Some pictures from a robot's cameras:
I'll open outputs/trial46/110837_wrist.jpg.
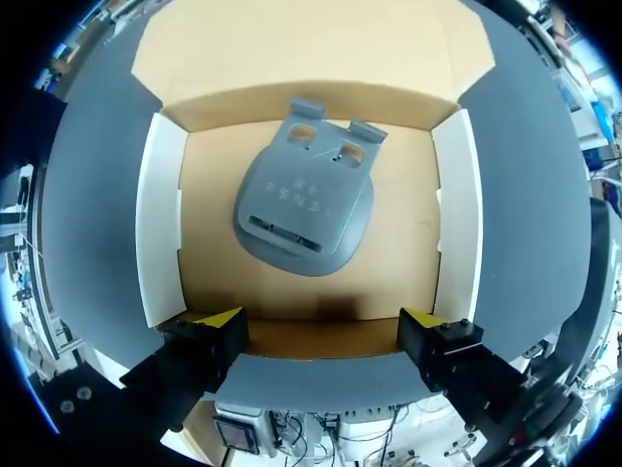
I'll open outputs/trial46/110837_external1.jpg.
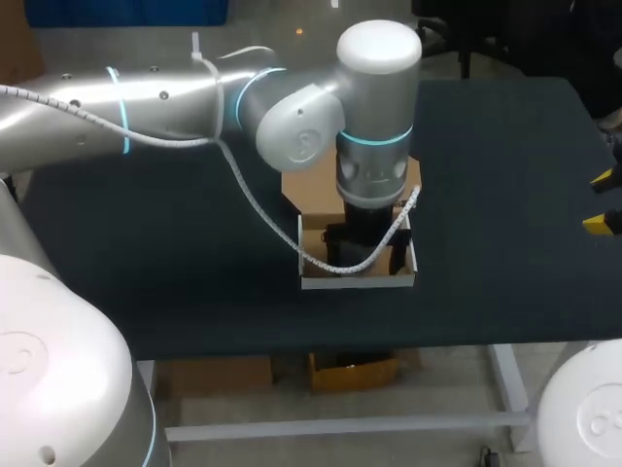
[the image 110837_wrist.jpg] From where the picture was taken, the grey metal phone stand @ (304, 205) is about 126 mm away.
